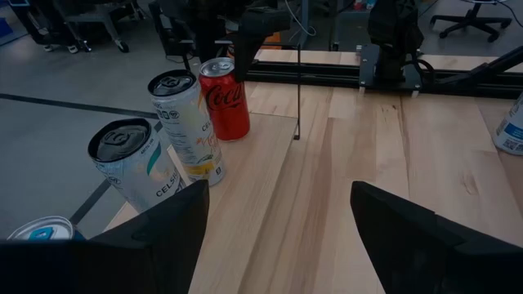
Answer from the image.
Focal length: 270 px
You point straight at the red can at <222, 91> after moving sixty-eight millimetres to the left and seven millimetres up.
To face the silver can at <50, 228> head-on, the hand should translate one hundred sixty-seven millimetres to the left and sixty-five millimetres down.
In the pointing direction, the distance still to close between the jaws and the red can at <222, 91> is two hundred seventy-seven millimetres.
